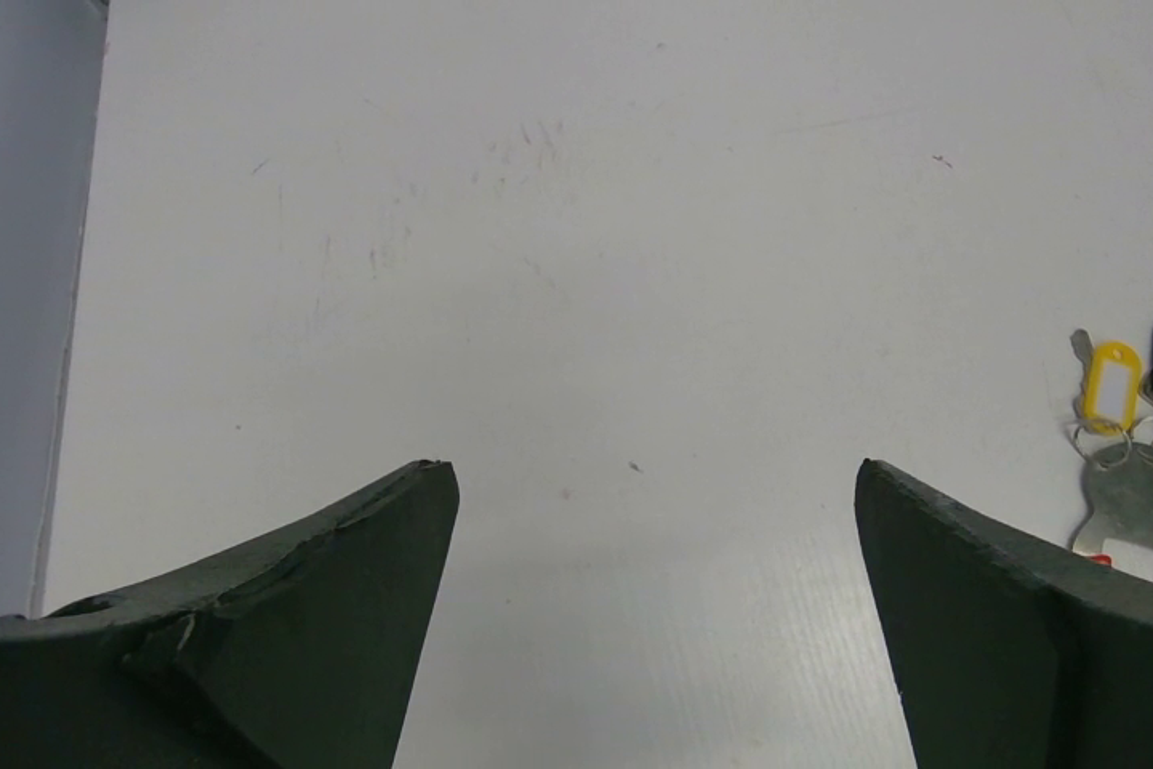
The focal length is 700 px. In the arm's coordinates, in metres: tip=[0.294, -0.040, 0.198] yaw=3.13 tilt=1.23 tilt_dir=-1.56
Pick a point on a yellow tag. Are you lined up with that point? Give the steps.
Yellow tag: pixel (1116, 369)
Spot straight below the gripper: (678, 566)
Gap right in the image ≈ 0.204 m
Gap up in the image ≈ 0.085 m
Image right, in the arm's axes = (cos(yaw), sin(yaw)) = (cos(3.13), sin(3.13)) = (-1.000, 0.012)
Image up, in the arm's axes = (-sin(yaw), cos(yaw)) = (-0.012, -1.000)
Move = gap right * image right + gap up * image up = 0.204 * (-1.000, 0.012) + 0.085 * (-0.012, -1.000) = (-0.205, -0.083) m
Goal = tip + move = (0.294, -0.040) + (-0.205, -0.083) = (0.089, -0.123) m
Distance to move = sqrt((-0.205)^2 + (-0.083)^2) = 0.221 m
Lined up (within 0.02 m)? 0.221 >= 0.02, so no
